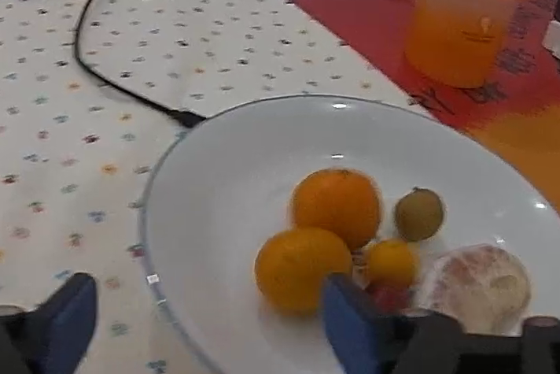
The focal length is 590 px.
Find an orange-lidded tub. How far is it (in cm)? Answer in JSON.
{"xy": [467, 7], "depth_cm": 40.4}
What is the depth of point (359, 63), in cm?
43.8
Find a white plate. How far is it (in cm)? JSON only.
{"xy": [219, 157], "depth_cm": 28.3}
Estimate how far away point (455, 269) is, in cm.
24.2
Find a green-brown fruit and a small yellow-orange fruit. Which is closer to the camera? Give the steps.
Green-brown fruit: at (420, 213), depth ≈ 27.3 cm
Small yellow-orange fruit: at (392, 263), depth ≈ 23.2 cm
Depths: 23.2 < 27.3
Closer: small yellow-orange fruit
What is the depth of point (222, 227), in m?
0.267
